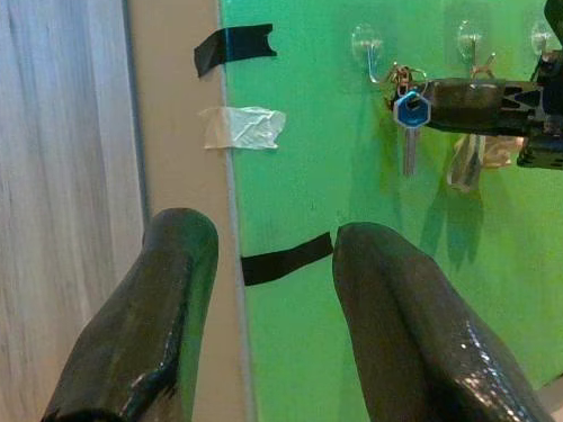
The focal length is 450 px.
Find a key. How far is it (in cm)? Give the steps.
Location: (411, 108)
Edge pixels: (412, 90), (412, 174)
Size in pixels = 174 - 90 = 84 px
Actual size: about 4.8 cm
Distance = focal length * actual size / size in pixels = 450 * 4.8 / 84 = 25.7 cm
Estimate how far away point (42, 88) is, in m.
0.313
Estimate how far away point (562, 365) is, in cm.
36.8
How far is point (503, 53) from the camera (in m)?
0.282
